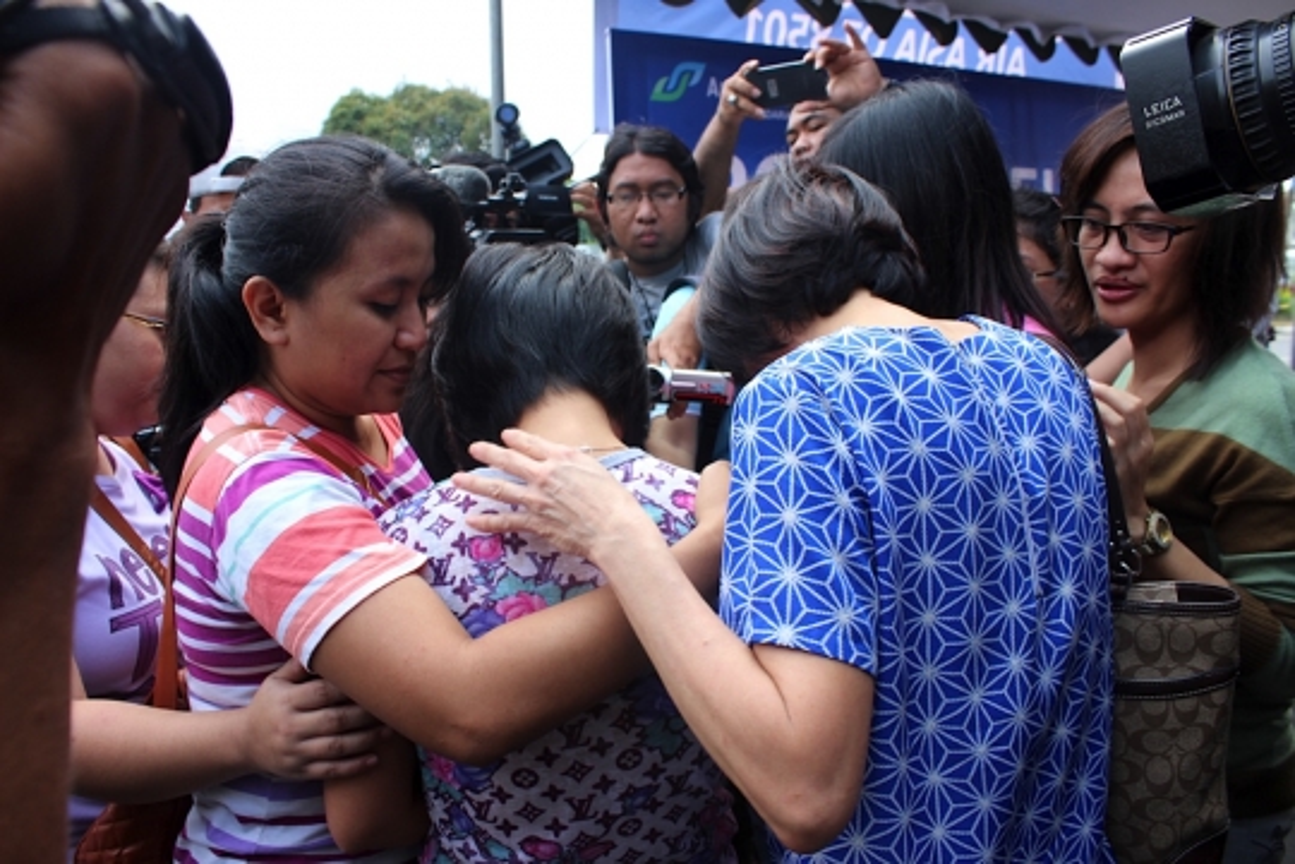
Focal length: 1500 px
Along whichever side is longest, how long is the eyeglasses at (1125, 234)?
Answer: around 0.5 feet
Is the breadth of the smartphone held up at (787, 82) smaller than 0.1 feet? Yes or no?
Answer: no
Can you tell me whether the man with eyeglasses at (658, 250) or the eyeglasses at (1125, 234) is closer to the camera?
Answer: the eyeglasses
I'm about to grab the large video camera at (526, 193). How wide is it?
Answer: around 0.7 feet
What's the range from the camera to the smartphone held up at (787, 82)?
Answer: around 8.6 feet
